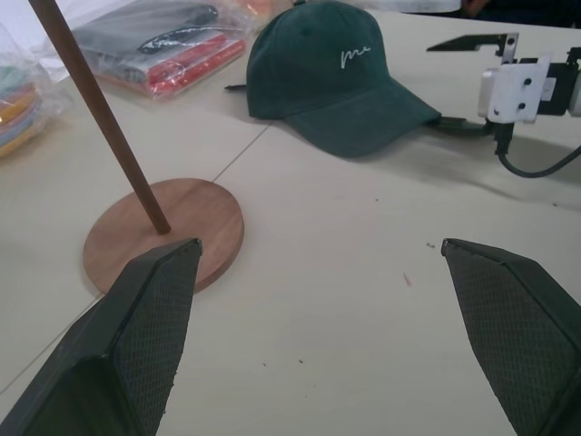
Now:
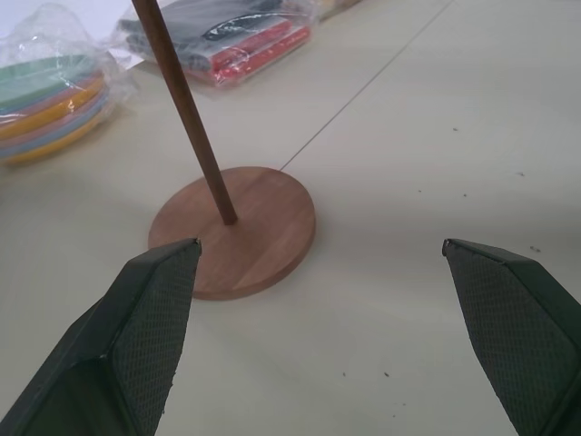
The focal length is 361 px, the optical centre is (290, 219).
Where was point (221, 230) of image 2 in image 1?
[154, 240]
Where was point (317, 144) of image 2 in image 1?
[248, 155]
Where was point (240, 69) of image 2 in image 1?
[176, 82]
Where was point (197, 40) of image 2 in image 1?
[132, 53]
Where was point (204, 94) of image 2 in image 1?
[141, 106]
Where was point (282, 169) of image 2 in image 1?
[214, 180]
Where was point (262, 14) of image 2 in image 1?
[197, 28]
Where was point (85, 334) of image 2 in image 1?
on the gripper
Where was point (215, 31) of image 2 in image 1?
[150, 44]
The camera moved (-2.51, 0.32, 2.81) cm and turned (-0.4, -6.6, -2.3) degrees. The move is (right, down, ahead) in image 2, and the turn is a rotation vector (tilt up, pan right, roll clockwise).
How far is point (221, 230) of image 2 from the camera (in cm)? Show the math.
In image 1: (154, 240)
Lens distortion: small
With the camera's turn undone = (154, 240) rotated by (0.4, 6.6, 2.3) degrees = (199, 232)
Parallax in x = 199 - 221 = -22 px
Pixels from centre = 199 - 290 = -91 px
Depth = (focal length × move right - pixels from centre × move ahead) / parallax = (361 × (-2.51) - (-91) × 2.81) / (-22) = (-906.11 - (-255.71)) / (-22) = -650.4 / (-22) = 29.6 cm
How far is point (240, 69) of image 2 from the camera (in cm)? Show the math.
In image 1: (176, 82)
Lens distortion: small
With the camera's turn undone = (176, 82) rotated by (0.4, 6.6, 2.3) degrees = (225, 79)
Parallax in x = 225 - 240 = -15 px
Pixels from centre = 225 - 290 = -65 px
Depth = (focal length × move right - pixels from centre × move ahead) / parallax = (361 × (-2.51) - (-65) × 2.81) / (-15) = (-906.11 - (-182.65)) / (-15) = -723.46 / (-15) = 48.2 cm
